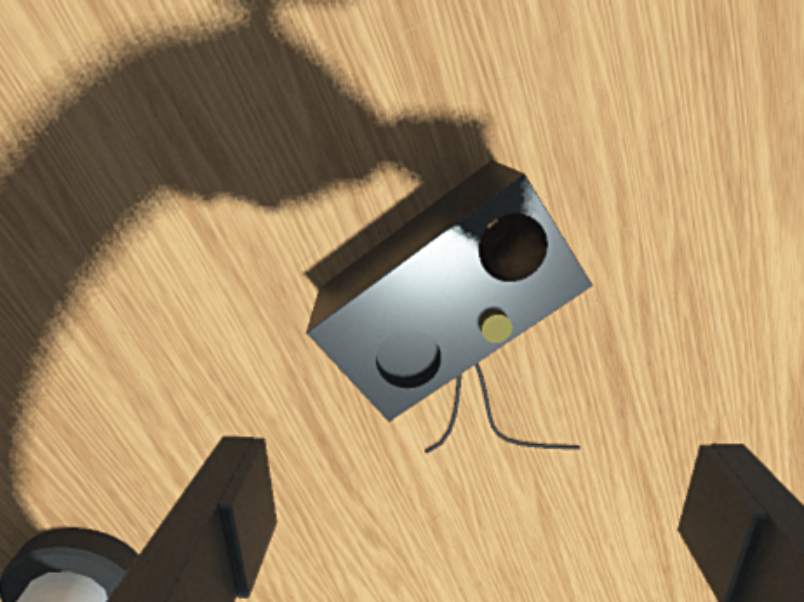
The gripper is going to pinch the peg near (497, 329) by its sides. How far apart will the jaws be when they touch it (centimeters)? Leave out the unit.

1.5

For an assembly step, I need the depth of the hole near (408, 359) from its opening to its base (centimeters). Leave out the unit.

1.1

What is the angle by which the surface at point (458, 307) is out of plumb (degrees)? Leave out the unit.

90

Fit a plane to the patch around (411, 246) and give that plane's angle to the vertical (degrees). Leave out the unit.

1

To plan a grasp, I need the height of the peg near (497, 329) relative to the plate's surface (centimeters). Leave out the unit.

0.7

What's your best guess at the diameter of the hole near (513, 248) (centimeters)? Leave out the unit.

3.3

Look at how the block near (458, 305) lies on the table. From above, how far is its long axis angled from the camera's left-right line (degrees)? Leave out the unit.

37

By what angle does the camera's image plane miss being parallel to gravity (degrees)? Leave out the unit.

69

